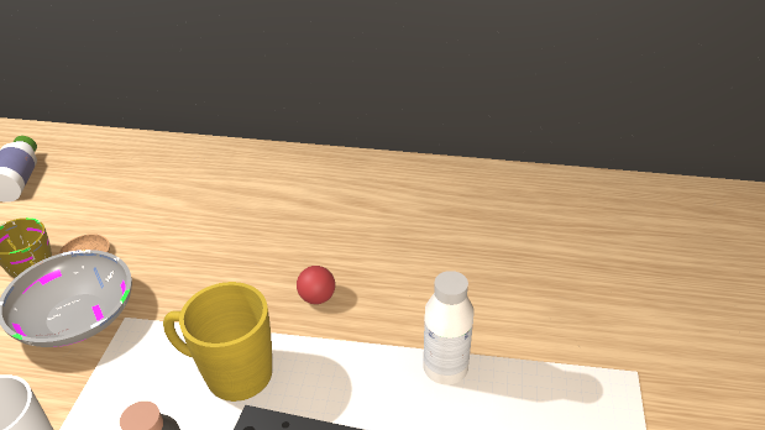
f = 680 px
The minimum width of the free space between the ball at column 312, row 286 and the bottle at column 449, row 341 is 124 mm.
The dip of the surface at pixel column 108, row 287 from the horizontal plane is 34°.
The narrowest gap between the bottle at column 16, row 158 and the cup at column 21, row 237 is 102 mm.
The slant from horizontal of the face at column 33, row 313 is 33°.
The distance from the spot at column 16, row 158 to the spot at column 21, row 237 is 146 mm.
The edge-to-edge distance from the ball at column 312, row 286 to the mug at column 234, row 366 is 69 mm.
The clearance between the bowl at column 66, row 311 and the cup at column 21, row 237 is 23 mm.
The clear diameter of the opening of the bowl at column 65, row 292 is 124 mm.
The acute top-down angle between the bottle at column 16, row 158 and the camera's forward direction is 4°.
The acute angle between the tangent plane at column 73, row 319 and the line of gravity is 90°.
